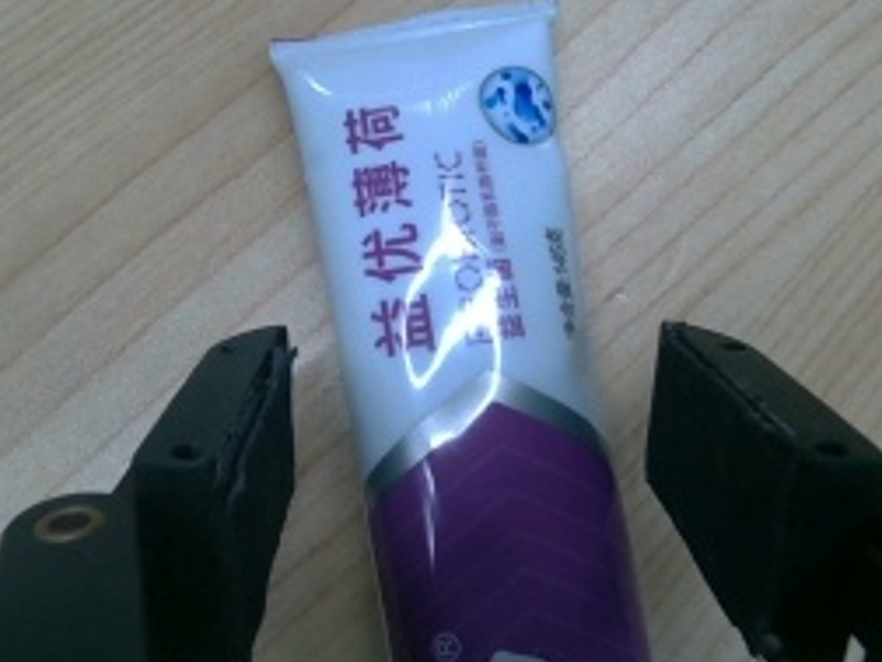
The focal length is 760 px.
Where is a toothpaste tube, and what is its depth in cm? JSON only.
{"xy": [418, 92], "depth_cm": 11.2}
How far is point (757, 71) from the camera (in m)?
0.127
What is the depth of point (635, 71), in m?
0.127
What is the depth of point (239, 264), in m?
0.122
